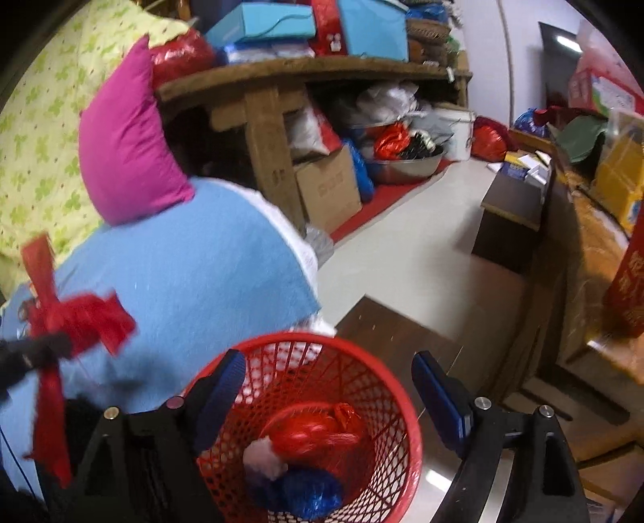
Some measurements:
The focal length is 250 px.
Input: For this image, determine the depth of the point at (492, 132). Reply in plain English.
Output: In camera coordinates, the point at (492, 132) has a depth of 44.8 inches.
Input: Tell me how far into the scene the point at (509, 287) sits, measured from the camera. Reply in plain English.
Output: The depth of the point at (509, 287) is 24.9 inches.
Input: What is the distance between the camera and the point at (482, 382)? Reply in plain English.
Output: Along the camera's viewing axis, the point at (482, 382) is 18.8 inches out.
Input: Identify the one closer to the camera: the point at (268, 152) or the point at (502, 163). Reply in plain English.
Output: Of the point at (268, 152) and the point at (502, 163), the shallower in depth is the point at (268, 152).
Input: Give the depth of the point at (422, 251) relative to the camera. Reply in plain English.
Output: The distance between the lens and the point at (422, 251) is 32.3 inches.
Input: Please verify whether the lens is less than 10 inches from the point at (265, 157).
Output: Nope
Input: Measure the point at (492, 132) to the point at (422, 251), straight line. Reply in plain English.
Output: Measured point to point, the point at (492, 132) and the point at (422, 251) are 48.2 inches apart.
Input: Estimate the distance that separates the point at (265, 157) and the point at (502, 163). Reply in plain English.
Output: Going straight from the point at (265, 157) to the point at (502, 163) covers 62.9 inches.
